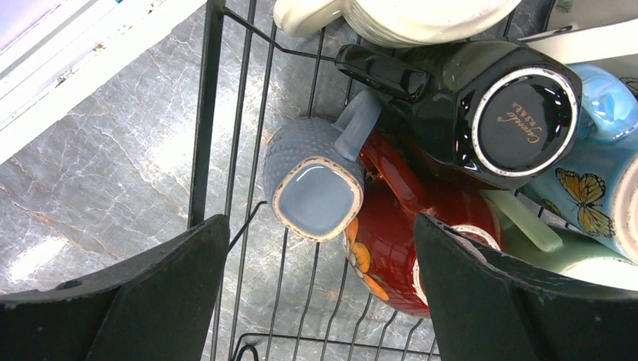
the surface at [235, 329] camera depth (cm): 32.4
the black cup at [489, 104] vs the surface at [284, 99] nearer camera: black cup at [489, 104]
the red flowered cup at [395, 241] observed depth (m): 0.196
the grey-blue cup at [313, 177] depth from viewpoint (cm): 16.3
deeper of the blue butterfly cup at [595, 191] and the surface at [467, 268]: blue butterfly cup at [595, 191]
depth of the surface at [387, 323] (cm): 30.1
